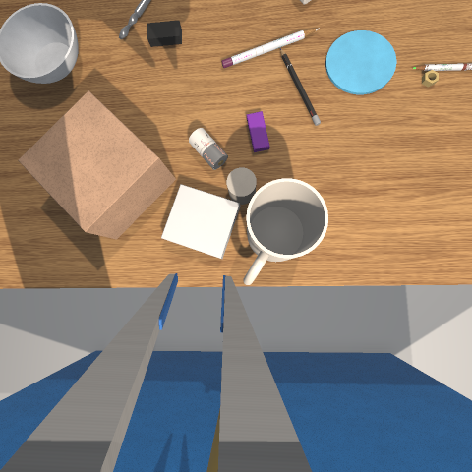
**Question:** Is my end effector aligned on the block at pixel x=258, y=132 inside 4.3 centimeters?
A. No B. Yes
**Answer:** A. No

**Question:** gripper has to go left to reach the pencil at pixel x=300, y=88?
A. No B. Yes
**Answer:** A. No

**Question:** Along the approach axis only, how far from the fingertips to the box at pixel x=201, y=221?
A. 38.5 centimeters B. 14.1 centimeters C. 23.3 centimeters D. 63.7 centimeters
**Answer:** C. 23.3 centimeters

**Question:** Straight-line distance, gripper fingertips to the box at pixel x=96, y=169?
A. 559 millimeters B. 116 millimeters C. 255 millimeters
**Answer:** C. 255 millimeters

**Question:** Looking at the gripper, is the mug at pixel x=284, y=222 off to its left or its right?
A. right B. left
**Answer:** A. right

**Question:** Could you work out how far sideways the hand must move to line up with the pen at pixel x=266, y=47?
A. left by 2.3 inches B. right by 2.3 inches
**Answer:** B. right by 2.3 inches

